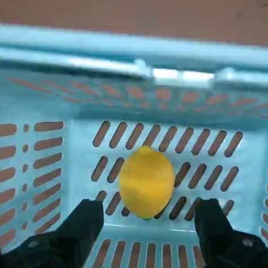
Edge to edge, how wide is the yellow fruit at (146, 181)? ~2.6 inches
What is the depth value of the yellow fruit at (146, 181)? ~9.2 inches
